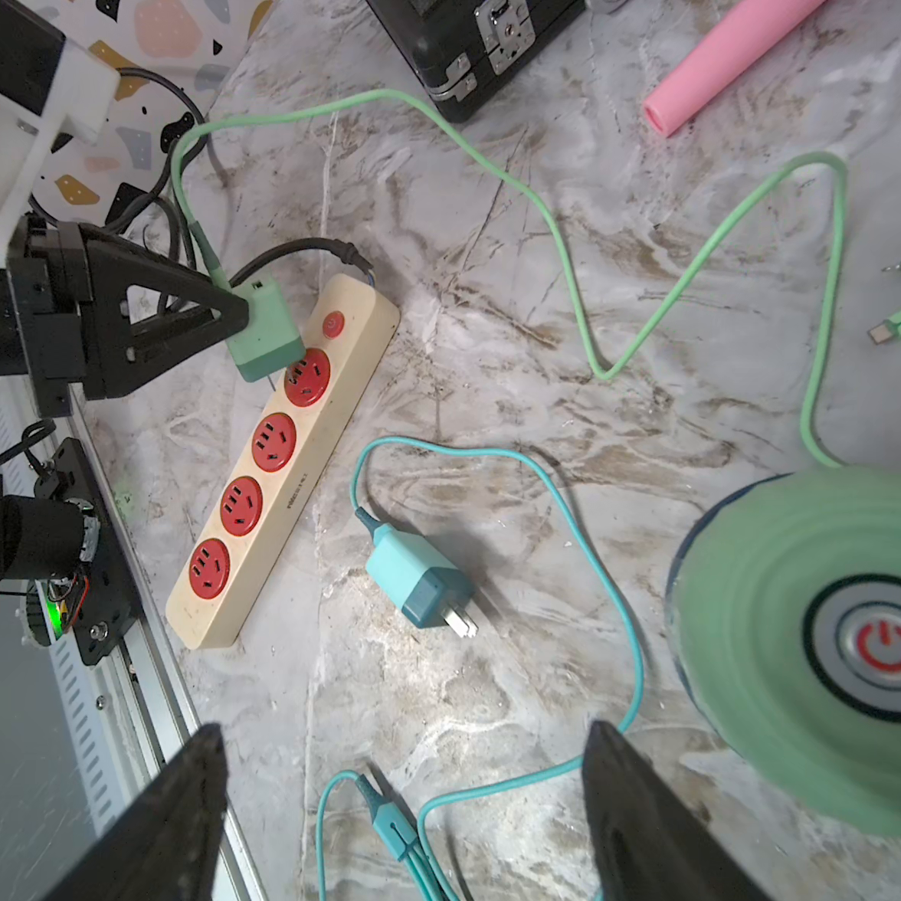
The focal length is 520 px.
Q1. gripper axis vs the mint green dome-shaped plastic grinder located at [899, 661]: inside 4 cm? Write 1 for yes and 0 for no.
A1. 0

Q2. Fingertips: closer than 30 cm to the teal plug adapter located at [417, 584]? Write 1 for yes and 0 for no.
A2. 1

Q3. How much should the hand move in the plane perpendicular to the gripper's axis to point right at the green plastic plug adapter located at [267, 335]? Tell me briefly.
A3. Jog 8.2 cm left and 1.4 cm up.

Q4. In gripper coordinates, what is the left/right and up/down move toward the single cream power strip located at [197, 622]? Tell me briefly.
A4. It's 13.8 cm left and 15.3 cm down.

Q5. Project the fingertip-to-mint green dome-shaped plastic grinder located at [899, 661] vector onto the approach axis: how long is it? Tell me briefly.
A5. Roughly 1.9 cm.

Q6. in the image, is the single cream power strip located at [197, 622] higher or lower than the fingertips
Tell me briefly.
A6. In the image, the single cream power strip located at [197, 622] appears higher than the fingertips.

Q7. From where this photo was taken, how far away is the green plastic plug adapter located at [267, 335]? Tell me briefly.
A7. It's about 29.7 cm away.

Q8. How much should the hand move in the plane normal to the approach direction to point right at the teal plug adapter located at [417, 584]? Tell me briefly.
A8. Shift 0.4 cm right and 7.4 cm down.

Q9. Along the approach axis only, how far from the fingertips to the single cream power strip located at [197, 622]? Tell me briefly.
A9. 19.3 cm or so.

